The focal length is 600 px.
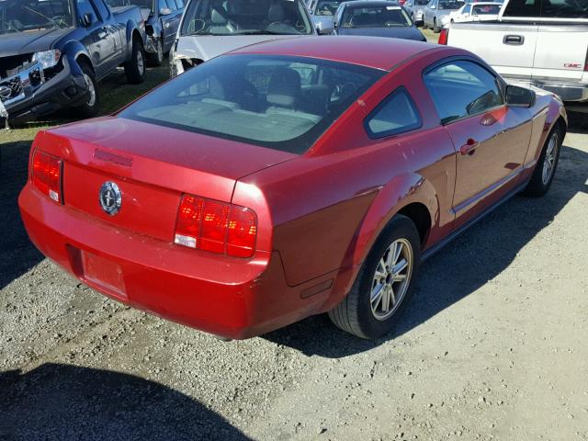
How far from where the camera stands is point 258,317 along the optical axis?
2531 millimetres

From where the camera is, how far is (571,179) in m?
6.17

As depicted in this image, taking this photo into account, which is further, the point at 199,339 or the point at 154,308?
the point at 199,339

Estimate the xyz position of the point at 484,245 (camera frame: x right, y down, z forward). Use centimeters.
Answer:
(145, 19, 459)

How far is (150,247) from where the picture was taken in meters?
2.61

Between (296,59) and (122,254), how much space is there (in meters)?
1.60

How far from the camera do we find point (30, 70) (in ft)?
23.8

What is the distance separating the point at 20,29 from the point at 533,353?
7657 mm

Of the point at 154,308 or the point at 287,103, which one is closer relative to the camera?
the point at 154,308

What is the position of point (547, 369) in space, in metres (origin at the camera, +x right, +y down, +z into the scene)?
(1.31, 0.77, 3.13)

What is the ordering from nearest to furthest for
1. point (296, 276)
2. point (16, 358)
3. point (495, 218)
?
1. point (296, 276)
2. point (16, 358)
3. point (495, 218)

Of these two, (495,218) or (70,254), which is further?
(495,218)

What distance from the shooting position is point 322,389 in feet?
9.68

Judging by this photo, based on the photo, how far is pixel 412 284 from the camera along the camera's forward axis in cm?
354

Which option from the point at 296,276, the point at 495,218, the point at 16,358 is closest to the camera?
the point at 296,276

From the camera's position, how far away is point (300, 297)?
266 centimetres

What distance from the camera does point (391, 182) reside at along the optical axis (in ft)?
10.0

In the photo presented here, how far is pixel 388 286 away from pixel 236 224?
1.21 metres

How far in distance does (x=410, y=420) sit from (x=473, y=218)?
6.20ft

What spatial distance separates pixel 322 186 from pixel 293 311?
22.5 inches

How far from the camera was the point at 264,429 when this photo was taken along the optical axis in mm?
2676

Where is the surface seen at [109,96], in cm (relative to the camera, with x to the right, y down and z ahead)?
(-303, -203, 995)

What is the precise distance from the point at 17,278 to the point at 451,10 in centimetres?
2231
